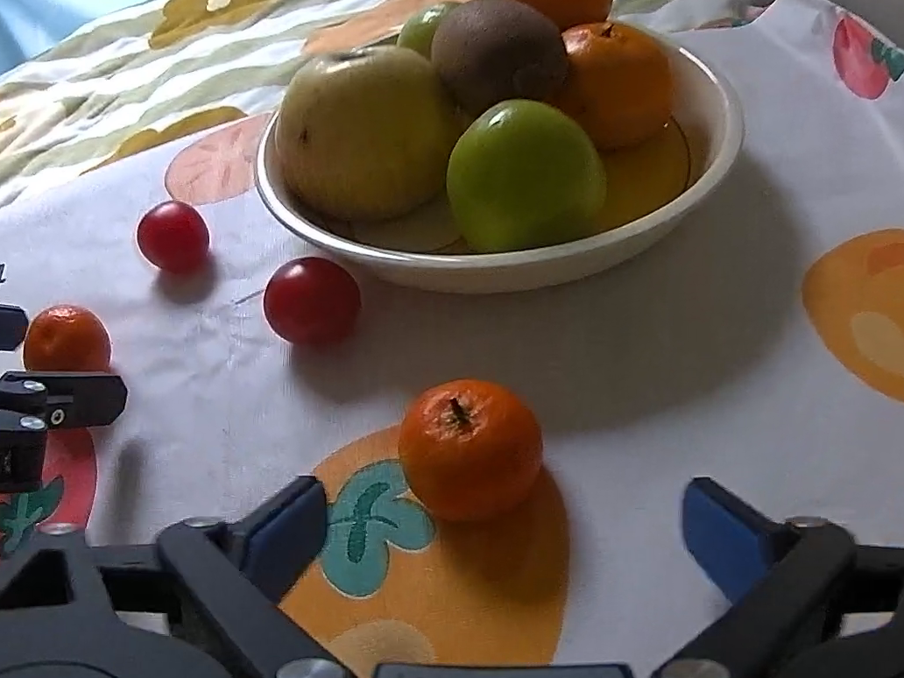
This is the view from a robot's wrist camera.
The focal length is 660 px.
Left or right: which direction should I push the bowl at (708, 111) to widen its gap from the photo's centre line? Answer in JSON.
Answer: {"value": "right"}
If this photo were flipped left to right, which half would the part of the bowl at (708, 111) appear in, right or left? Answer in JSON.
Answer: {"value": "left"}
